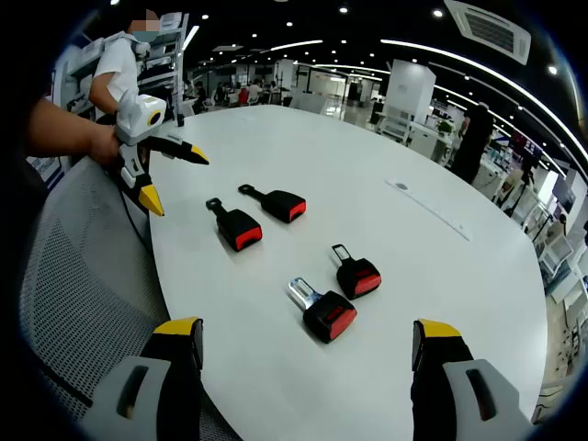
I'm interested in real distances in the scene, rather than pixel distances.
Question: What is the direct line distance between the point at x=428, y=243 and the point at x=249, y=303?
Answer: about 37.5 centimeters

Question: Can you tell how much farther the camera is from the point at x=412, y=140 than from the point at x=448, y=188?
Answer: about 194.3 centimeters

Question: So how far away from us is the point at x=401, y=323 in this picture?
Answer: about 23.3 centimeters

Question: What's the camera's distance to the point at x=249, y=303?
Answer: about 23.7 centimeters

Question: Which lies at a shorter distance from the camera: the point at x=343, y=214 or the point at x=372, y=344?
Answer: the point at x=372, y=344

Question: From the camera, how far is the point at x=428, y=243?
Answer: about 36.1 centimeters

